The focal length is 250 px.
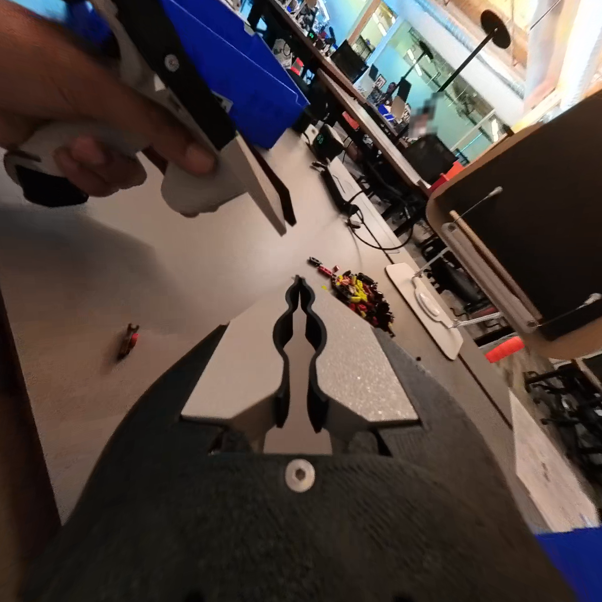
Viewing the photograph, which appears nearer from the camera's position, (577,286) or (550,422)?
(577,286)

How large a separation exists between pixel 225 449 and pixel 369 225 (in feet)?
2.132

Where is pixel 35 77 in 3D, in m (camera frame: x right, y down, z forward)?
(-0.119, -0.100, 0.113)

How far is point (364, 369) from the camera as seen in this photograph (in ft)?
0.255

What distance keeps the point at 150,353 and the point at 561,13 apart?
5.682 metres

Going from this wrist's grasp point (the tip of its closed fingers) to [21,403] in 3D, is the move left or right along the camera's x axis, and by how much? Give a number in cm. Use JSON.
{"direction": "left", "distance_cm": 13.8}

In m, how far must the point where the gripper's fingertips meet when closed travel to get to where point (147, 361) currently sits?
0.115

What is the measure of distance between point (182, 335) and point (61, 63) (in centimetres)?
15.4

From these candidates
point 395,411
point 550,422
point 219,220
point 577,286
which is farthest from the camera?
point 550,422

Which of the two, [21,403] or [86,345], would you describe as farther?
[86,345]

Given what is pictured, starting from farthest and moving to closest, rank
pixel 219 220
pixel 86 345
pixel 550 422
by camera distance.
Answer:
pixel 550 422, pixel 219 220, pixel 86 345

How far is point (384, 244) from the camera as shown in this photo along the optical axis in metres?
0.629

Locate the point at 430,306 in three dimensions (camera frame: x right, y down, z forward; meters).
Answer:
(0.278, 0.012, 0.544)

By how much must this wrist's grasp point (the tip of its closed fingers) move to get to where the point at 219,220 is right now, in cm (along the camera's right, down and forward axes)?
(-9.2, -7.6, 13.2)

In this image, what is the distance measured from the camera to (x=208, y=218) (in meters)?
0.276

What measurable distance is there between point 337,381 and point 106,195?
0.626ft

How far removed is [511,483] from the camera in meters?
0.371

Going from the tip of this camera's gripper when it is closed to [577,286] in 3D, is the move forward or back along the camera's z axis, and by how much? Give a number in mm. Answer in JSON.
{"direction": "forward", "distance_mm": 221}

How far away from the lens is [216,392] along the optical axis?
70 millimetres

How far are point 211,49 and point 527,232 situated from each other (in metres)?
0.512

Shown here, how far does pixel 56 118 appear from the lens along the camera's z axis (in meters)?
0.132

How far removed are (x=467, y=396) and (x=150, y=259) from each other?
519mm

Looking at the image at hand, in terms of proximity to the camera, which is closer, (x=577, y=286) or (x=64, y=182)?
(x=64, y=182)

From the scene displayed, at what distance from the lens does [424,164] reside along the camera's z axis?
2.510 meters

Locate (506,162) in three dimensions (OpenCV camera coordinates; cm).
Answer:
(33.6, -22.7, 41.4)

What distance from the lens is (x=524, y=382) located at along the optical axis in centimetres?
358.4

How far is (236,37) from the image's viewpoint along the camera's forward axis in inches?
18.52
